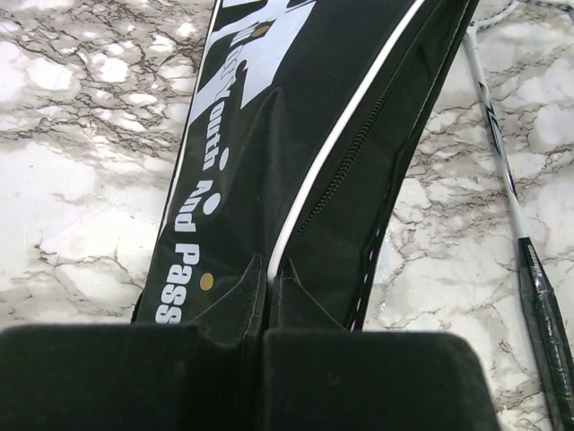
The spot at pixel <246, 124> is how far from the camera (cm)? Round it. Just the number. 18
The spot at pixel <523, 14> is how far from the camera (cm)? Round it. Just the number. 37
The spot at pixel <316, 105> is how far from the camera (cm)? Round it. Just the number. 15
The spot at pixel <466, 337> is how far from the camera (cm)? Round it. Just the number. 30
